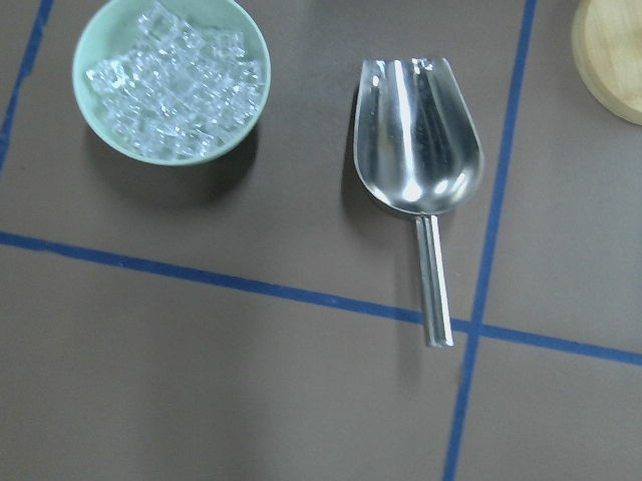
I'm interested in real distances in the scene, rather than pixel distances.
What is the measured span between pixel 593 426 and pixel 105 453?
38.5 cm

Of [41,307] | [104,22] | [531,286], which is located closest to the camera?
[104,22]

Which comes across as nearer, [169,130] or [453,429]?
[169,130]

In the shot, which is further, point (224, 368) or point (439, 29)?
point (439, 29)

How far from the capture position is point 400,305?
0.375m

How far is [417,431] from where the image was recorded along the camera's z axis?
366 millimetres

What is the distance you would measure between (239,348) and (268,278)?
59 millimetres

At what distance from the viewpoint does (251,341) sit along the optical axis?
1.190ft

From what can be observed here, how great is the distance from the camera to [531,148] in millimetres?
397

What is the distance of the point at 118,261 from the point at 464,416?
0.299m

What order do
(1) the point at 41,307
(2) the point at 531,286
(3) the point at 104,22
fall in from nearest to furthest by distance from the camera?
(3) the point at 104,22, (1) the point at 41,307, (2) the point at 531,286

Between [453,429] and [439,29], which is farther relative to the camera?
[439,29]

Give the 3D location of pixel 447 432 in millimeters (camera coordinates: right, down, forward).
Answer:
(100, 154, 368)

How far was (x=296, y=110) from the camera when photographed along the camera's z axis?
383 millimetres

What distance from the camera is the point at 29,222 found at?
358 millimetres

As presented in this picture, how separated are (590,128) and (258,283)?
12.40 inches

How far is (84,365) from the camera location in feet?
1.153

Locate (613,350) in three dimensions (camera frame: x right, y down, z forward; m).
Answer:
(0.243, 0.093, 0.386)

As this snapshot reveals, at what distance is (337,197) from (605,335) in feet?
0.824

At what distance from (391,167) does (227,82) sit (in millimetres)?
140

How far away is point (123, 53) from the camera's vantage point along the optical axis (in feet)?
1.136

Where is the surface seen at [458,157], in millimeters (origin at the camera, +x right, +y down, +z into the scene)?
(103, -61, 350)

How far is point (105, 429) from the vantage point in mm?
348
